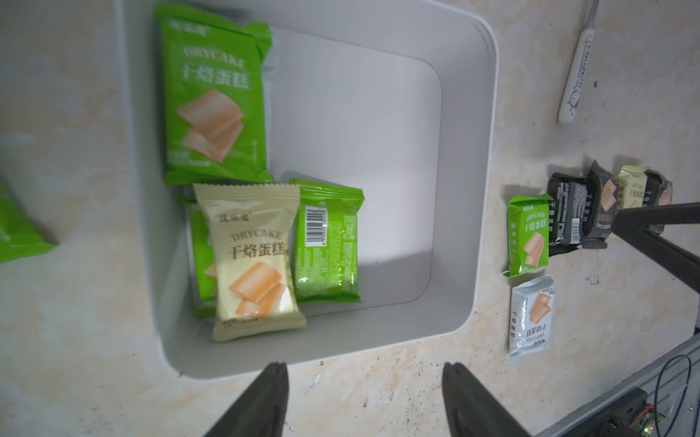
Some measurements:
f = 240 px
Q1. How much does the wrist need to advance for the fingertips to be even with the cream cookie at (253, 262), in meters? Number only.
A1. 0.054

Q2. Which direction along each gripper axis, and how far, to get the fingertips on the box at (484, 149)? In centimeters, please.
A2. 8.6 to the right, 5.8 up and 10.4 forward

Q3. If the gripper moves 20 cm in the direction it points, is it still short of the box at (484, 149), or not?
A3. nope

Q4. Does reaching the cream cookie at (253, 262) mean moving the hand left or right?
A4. left

